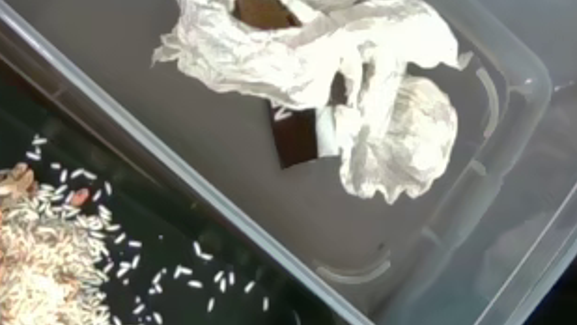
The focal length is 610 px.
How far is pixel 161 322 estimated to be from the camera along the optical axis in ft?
0.961

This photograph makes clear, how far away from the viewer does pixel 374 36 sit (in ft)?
0.883

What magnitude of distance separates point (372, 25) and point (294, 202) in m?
0.099

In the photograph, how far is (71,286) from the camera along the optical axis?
283mm

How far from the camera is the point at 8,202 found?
0.285m

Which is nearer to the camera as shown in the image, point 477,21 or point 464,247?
point 464,247

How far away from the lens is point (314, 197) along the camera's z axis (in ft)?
1.034

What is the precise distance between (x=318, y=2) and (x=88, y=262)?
162 millimetres

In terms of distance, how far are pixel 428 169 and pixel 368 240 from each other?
0.158 feet

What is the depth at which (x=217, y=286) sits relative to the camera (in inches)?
11.83

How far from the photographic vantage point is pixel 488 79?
34.4 centimetres

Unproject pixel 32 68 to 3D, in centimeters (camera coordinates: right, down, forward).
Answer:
(-12.4, -4.6, 29.8)

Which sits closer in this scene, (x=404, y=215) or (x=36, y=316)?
(x=36, y=316)

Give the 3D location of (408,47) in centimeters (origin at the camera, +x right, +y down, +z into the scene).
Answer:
(5.5, -5.2, 27.7)

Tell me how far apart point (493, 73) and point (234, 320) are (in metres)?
0.198

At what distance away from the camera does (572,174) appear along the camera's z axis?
255 mm

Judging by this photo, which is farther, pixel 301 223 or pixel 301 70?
pixel 301 223

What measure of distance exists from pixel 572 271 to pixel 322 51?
18.9 cm

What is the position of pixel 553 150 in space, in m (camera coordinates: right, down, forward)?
(0.131, -0.006, 0.296)

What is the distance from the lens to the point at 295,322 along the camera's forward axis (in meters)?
0.305

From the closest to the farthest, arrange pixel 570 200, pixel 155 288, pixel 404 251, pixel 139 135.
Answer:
pixel 139 135 < pixel 570 200 < pixel 155 288 < pixel 404 251

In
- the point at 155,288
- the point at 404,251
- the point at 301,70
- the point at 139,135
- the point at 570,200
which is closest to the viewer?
the point at 139,135

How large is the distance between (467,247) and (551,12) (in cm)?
12.4
